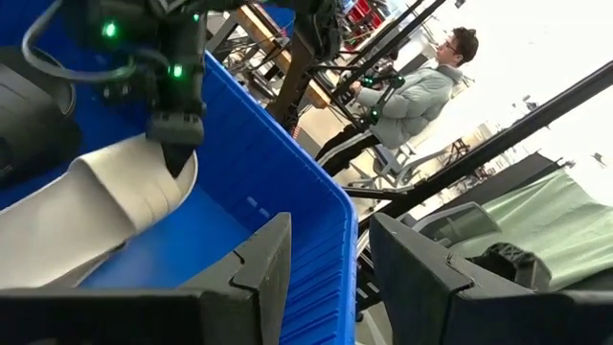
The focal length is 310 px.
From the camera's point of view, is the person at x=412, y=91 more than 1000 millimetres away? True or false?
True.
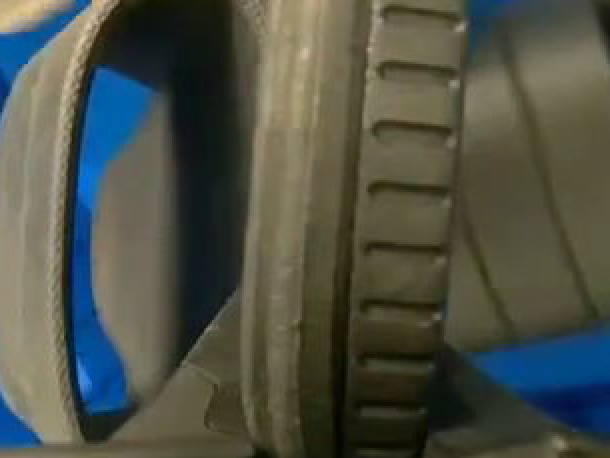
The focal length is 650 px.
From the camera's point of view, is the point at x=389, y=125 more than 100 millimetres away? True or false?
False.
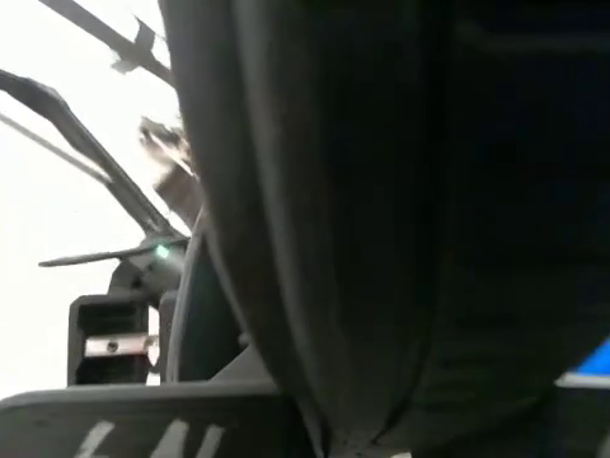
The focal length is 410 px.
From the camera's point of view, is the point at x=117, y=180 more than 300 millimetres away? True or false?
True.
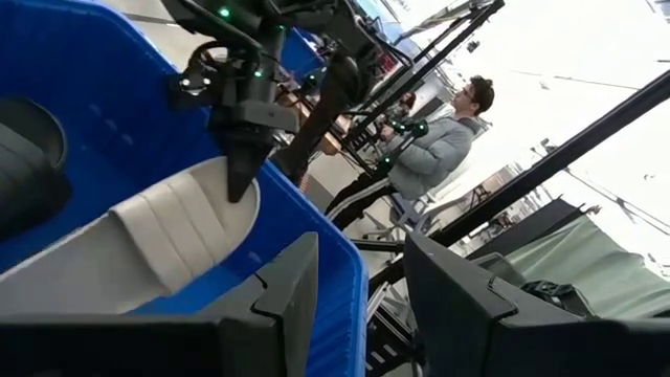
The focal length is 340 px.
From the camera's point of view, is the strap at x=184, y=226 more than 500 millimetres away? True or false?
False.
